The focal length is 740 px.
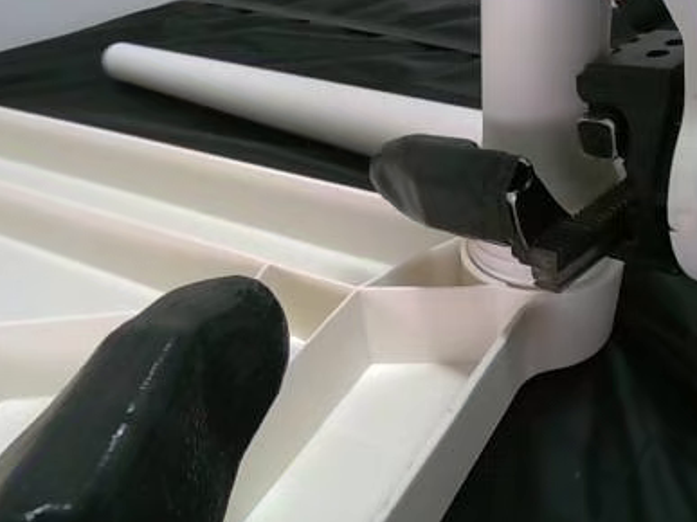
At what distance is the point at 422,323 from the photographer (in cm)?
22.5

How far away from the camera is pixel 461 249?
0.232 metres

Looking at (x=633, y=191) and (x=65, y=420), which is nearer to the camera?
(x=65, y=420)

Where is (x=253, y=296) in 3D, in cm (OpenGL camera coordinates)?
(-1.1, -0.4, -9.2)

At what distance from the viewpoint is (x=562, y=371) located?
0.225 m

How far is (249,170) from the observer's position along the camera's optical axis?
288 mm

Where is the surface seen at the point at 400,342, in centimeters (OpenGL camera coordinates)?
(1.7, -2.6, -23.0)

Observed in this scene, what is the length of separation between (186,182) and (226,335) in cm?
23.8

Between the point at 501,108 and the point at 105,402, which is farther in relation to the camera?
the point at 501,108

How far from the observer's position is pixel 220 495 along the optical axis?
3.18 inches

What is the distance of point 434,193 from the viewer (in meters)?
0.202

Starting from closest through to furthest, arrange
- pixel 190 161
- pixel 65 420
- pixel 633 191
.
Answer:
pixel 65 420 → pixel 633 191 → pixel 190 161

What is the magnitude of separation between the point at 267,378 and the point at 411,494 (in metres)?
0.089

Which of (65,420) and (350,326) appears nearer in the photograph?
(65,420)

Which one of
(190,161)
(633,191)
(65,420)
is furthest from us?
(190,161)

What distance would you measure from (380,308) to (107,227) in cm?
12.0

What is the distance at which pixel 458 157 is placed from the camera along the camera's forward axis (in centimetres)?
19.6

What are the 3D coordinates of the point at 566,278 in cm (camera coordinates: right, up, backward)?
(5.6, -0.4, -18.4)

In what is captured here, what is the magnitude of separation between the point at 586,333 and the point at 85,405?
7.13 inches

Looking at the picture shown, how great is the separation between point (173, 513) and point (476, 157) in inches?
5.57

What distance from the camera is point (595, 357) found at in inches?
8.94

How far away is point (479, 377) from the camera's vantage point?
0.187 metres

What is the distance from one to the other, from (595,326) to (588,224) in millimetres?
51
